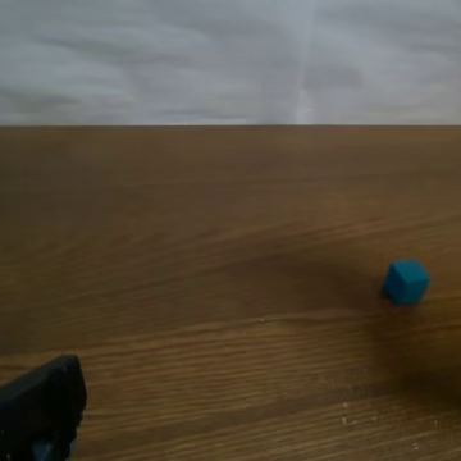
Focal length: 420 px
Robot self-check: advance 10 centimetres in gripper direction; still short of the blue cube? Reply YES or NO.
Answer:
YES.
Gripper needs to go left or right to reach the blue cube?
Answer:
right
